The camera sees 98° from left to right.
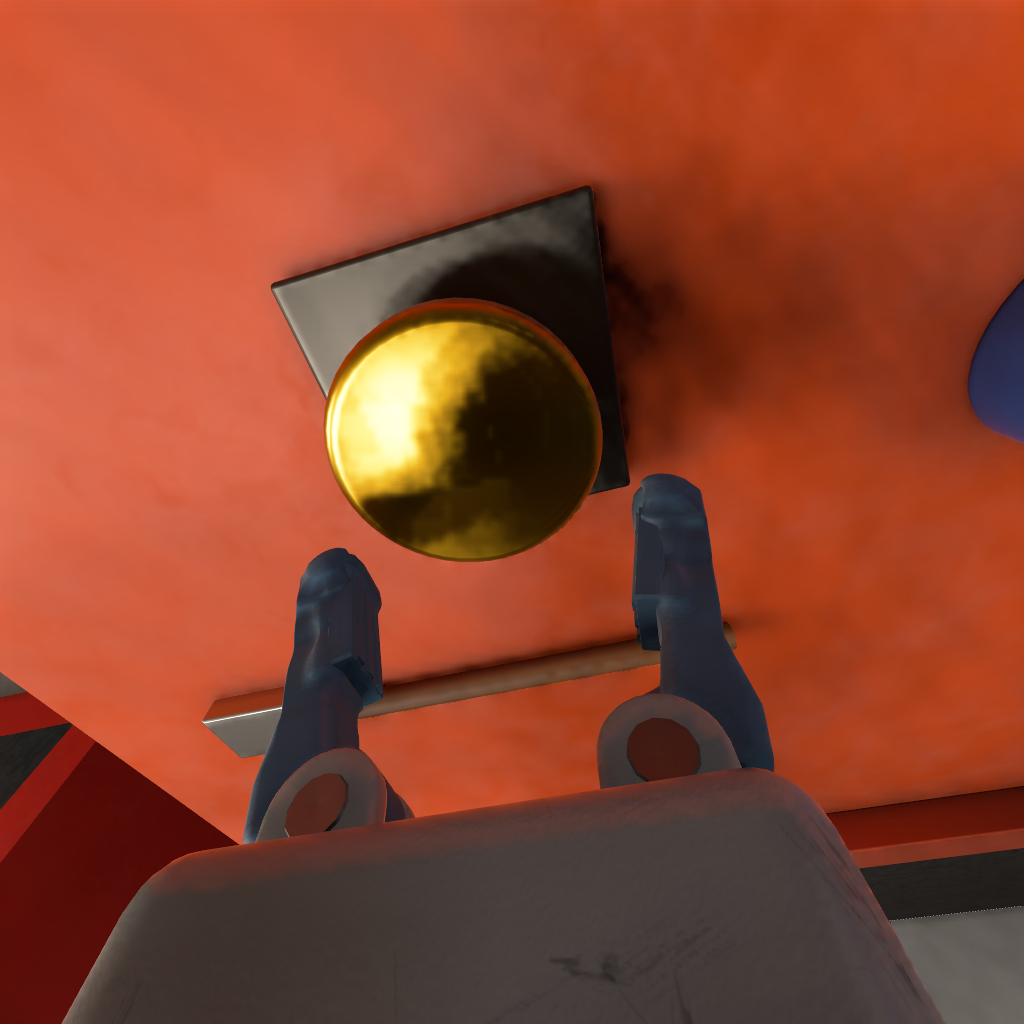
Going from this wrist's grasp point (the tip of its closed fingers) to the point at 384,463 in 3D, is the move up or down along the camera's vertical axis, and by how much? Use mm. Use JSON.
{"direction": "up", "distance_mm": 22}

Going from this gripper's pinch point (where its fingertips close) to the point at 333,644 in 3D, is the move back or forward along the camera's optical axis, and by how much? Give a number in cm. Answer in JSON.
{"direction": "back", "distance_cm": 2.9}

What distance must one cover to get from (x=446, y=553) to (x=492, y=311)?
74mm

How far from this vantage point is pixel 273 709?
0.264m

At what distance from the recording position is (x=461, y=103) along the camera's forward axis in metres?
0.133

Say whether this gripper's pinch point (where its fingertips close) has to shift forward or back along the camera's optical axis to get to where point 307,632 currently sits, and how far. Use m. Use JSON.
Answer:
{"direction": "back", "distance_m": 0.022}

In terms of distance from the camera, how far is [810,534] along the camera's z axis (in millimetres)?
224

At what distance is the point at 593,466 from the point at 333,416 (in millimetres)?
73

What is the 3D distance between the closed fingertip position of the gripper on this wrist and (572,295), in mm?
91

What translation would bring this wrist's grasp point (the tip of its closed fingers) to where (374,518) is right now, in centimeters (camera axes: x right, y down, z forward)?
(-3.9, -0.7, 1.3)

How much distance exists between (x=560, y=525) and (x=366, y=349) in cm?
7.4

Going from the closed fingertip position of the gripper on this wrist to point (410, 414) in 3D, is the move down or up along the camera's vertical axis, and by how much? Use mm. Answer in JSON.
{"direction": "up", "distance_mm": 35}

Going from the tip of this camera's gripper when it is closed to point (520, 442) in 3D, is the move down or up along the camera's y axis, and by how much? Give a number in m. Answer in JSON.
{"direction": "up", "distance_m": 0.028}

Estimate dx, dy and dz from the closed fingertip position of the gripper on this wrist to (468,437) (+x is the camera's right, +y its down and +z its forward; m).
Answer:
(-0.008, -0.029, 0.000)

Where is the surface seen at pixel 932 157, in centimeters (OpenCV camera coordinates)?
(13.6, -11.5, 14.3)

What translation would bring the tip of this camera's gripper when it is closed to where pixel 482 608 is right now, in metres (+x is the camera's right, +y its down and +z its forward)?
(-0.013, 0.045, 0.123)

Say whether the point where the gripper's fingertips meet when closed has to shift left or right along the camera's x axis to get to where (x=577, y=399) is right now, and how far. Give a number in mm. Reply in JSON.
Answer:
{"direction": "right", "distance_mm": 21}

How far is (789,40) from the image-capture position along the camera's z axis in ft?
0.418

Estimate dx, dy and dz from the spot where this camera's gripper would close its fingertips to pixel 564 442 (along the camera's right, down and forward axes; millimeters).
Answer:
(18, -28, 1)

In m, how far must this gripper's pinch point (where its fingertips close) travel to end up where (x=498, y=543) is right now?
0.020
